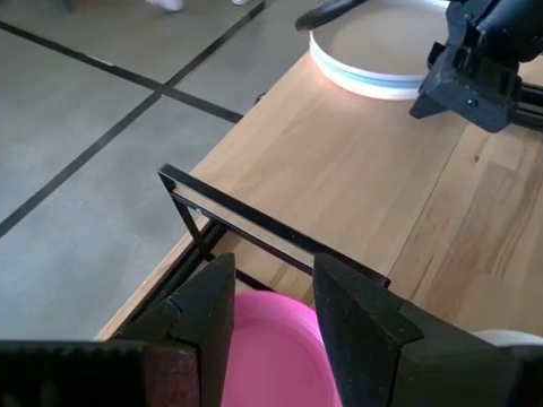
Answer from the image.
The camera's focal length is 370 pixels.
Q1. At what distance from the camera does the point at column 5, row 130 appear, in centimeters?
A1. 199.8 centimeters

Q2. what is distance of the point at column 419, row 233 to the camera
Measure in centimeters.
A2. 46.0 centimeters

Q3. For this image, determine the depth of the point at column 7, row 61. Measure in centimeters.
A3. 243.7 centimeters

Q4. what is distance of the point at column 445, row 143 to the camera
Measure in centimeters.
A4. 34.7 centimeters

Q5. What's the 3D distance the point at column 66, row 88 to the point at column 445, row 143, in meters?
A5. 2.434 meters

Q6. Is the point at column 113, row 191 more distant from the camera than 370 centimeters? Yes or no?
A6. No

